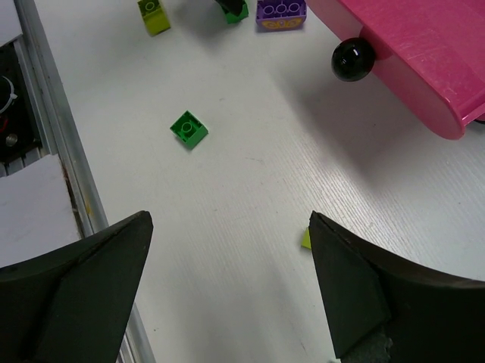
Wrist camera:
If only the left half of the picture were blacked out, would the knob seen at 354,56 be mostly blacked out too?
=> no
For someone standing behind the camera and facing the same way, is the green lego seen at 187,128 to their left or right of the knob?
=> left
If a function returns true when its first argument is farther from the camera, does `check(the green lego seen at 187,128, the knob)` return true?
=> yes
